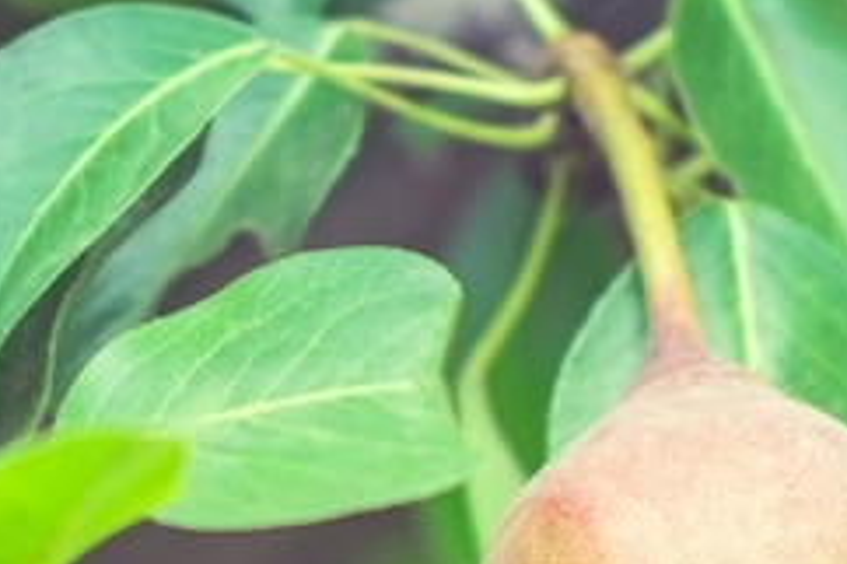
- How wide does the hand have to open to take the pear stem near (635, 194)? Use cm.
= 0.5
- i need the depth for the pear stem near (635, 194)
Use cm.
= 45.4
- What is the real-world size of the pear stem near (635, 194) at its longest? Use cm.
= 3.6
